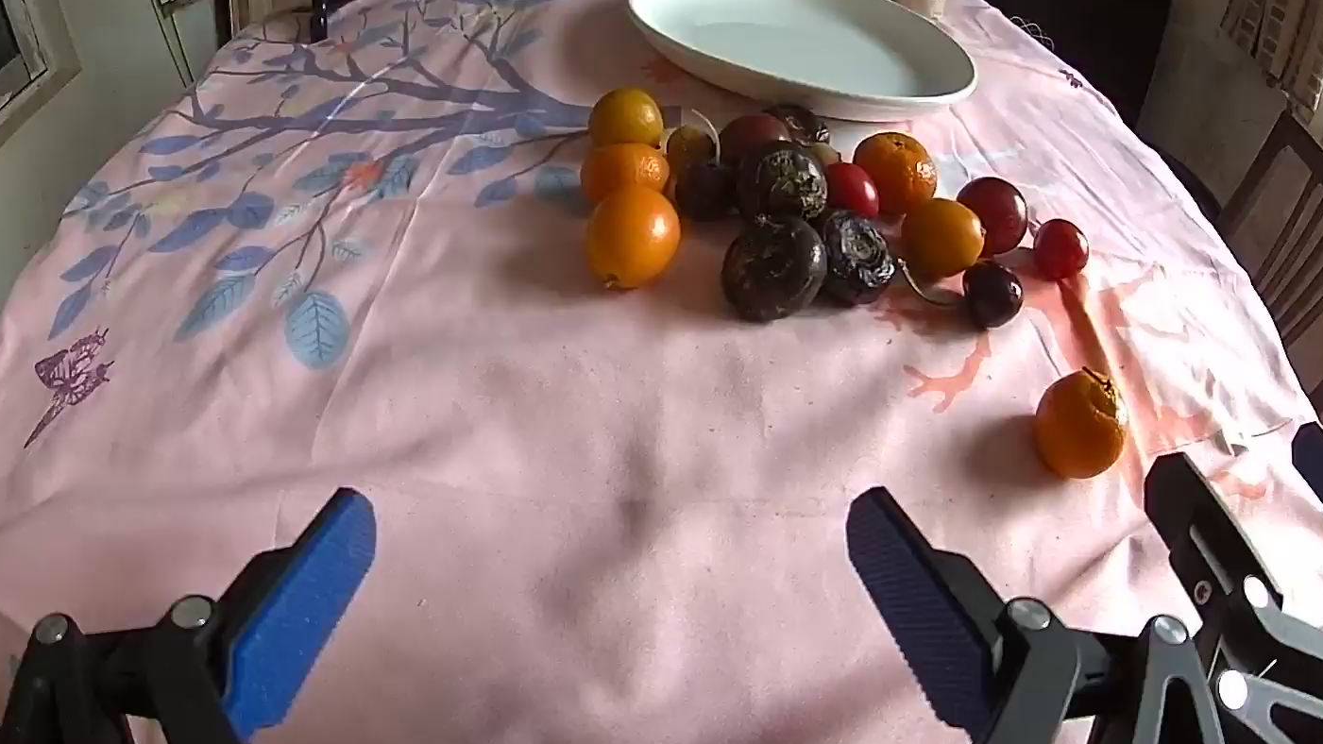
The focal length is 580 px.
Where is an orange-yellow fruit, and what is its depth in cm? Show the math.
Pixel: (633, 230)
Edges: (632, 186), (632, 288)
Size in the image = 288 - 186 = 102 px
True size ≈ 4.0 cm
Distance = focal length × true size / size in the image = 580 × 4.0 / 102 = 22.7 cm
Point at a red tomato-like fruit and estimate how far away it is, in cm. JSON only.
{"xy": [1062, 252], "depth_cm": 22.3}
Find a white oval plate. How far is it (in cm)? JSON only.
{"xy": [769, 35], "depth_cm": 39.6}
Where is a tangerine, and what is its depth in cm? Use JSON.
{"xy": [905, 176], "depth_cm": 24.2}
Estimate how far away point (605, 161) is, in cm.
23.9
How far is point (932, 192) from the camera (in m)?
0.25
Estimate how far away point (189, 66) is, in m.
1.11
